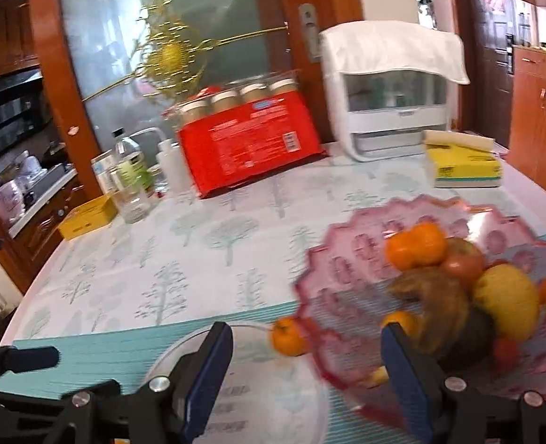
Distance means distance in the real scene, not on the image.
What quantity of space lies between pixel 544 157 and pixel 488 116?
1.33 metres

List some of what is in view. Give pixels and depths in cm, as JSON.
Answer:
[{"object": "red pack", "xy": [249, 149], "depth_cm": 58.1}, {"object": "plate", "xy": [343, 266], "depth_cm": 28.4}, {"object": "loose mandarin", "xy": [288, 338], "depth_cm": 24.5}]

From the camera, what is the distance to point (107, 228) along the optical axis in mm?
633

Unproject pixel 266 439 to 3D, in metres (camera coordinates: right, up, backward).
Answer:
(-0.011, -0.182, -0.193)

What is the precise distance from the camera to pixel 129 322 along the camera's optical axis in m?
0.35

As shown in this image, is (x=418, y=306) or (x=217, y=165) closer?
(x=418, y=306)

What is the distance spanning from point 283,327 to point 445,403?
20.2 cm

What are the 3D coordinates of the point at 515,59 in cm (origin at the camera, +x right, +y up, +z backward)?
(164.2, 124.3, -123.9)

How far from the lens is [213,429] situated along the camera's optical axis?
0.686 feet

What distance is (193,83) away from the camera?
67.3 centimetres

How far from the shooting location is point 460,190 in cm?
42.5

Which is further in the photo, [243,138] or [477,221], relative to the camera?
[243,138]

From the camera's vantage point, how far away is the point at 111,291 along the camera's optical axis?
0.42 m

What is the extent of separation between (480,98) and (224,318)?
11.193 ft

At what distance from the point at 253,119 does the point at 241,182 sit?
0.13 metres

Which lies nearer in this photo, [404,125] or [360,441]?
[360,441]

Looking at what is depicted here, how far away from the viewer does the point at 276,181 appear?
59.5 centimetres

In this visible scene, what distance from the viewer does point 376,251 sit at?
0.30 meters
